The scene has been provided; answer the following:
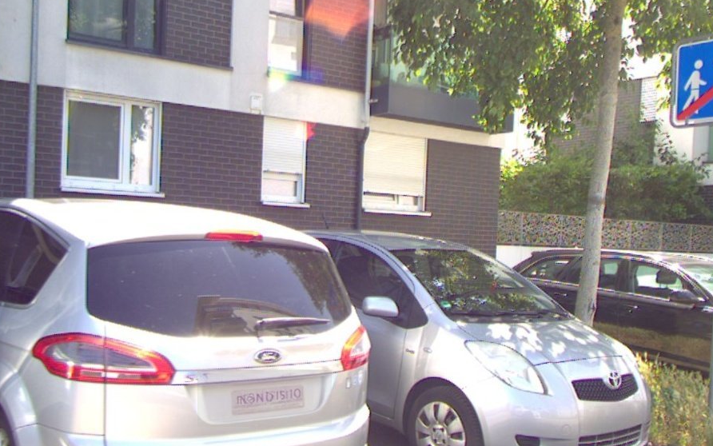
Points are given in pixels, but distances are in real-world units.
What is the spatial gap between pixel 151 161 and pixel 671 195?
15.1 meters

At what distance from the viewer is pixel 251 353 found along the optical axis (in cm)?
341

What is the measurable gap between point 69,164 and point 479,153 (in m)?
7.61

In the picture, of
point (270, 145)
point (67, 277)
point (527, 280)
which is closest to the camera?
point (67, 277)

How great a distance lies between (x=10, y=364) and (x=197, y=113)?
8129 mm

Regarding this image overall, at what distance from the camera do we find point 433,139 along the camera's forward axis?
14.0 meters

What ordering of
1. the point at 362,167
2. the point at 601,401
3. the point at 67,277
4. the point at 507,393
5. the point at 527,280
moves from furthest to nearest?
the point at 362,167
the point at 527,280
the point at 601,401
the point at 507,393
the point at 67,277

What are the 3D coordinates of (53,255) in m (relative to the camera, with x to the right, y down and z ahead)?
(-1.33, 0.14, 3.31)

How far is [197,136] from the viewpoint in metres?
11.2

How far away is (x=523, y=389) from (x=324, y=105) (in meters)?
8.28

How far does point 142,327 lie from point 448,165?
11.4 metres

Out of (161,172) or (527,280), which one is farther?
(161,172)

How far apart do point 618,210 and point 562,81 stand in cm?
1118

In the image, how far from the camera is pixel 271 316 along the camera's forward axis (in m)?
3.53

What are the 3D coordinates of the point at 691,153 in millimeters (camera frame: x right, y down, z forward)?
(8449, -1688, 21391)

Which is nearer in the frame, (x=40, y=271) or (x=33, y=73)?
(x=40, y=271)

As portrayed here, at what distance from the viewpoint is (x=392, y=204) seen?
13.5m

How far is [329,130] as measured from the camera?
12.6 metres

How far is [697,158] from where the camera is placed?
21193 mm

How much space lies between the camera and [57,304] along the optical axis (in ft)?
10.5

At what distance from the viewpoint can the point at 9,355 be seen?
3264 millimetres

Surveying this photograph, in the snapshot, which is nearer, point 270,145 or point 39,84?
point 39,84

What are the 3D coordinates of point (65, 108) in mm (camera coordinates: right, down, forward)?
(-3861, -1458, 10108)
